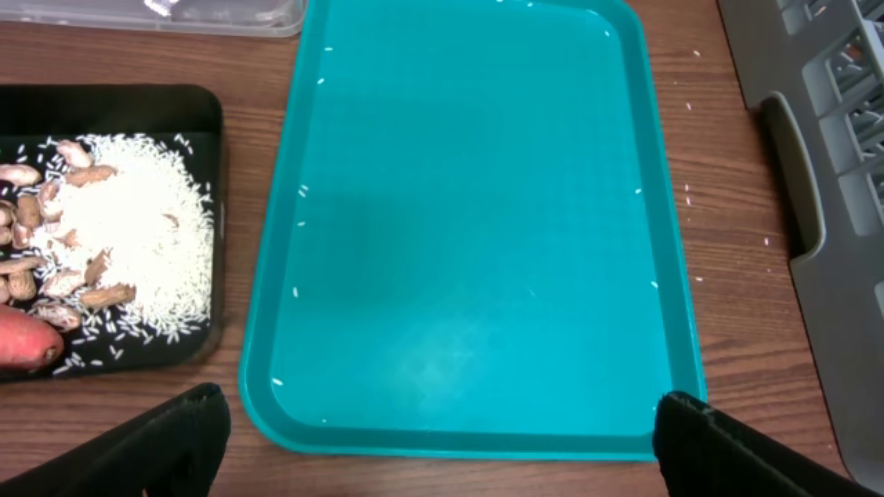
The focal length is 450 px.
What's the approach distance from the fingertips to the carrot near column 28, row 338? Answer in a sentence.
To be level with the carrot near column 28, row 338, the gripper must still advance 12.8 centimetres.

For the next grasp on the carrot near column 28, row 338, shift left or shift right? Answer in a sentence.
Relative to my fingers, the carrot near column 28, row 338 is on my left.

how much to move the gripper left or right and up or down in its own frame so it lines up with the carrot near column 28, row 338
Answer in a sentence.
Aligning the claw with the carrot near column 28, row 338 in gripper coordinates takes 22.9 centimetres to the left and 8.0 centimetres down.

